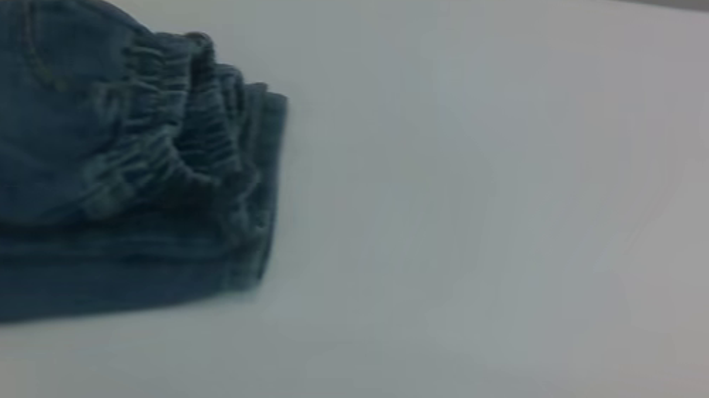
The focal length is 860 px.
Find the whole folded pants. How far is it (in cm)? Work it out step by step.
Position in the image: (45, 180)
Edges: (32, 319), (131, 17)
Size in pixels = √((131 − 32)² + (319 − 17)²) = 318 px
True size ≈ 20.9 cm
Distance from the camera = focal length × true size / size in pixels = 860 × 20.9 / 318 = 56.5 cm
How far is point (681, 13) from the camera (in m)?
0.708
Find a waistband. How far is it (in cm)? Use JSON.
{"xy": [171, 109], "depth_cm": 54.2}
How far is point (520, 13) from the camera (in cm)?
71.2
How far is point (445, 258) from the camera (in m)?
0.564
